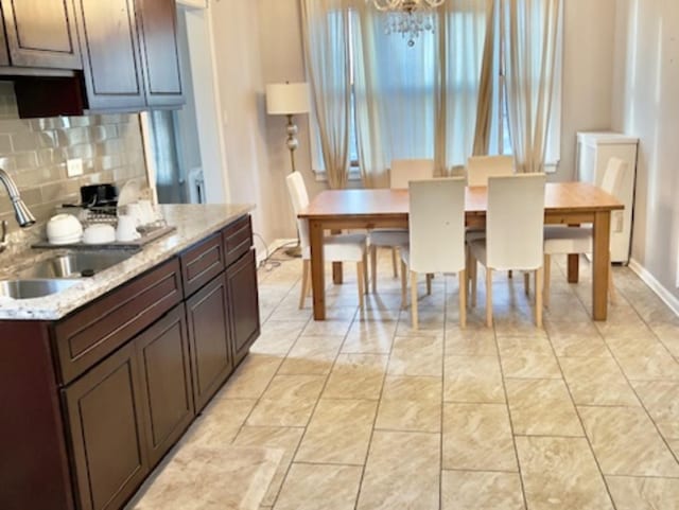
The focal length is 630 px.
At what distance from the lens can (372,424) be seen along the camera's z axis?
290cm

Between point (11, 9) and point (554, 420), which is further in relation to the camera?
point (554, 420)

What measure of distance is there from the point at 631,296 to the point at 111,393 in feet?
12.1

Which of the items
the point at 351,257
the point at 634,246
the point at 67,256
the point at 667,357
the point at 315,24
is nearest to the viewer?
the point at 67,256

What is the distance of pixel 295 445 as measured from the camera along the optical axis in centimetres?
275

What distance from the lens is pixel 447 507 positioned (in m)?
2.28

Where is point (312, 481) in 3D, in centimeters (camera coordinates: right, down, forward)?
(-11, 90, 248)

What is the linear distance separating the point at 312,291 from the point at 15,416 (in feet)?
8.57

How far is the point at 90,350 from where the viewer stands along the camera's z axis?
2.02 meters

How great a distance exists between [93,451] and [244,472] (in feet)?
2.34

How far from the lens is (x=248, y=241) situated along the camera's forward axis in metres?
3.60

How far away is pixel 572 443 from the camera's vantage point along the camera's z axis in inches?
104

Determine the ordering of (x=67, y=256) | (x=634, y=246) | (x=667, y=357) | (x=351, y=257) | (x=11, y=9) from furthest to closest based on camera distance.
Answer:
(x=634, y=246), (x=351, y=257), (x=667, y=357), (x=67, y=256), (x=11, y=9)

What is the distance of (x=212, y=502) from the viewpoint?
239cm

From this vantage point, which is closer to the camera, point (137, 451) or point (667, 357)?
point (137, 451)

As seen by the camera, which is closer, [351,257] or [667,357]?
[667,357]

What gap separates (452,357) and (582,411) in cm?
86

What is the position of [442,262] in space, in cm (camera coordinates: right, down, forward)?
(66, 5, 402)

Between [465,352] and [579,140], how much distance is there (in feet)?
10.2

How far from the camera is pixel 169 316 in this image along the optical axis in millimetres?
2588

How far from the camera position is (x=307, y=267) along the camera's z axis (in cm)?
459

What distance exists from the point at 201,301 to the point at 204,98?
249 cm

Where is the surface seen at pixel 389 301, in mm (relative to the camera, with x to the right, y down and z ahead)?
(374, 347, 4664)
